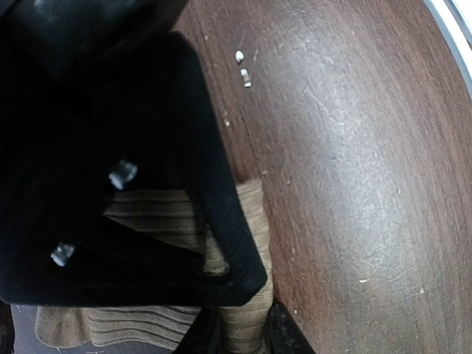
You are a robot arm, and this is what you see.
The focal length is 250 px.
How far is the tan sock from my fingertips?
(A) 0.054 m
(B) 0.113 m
(A) 0.054 m
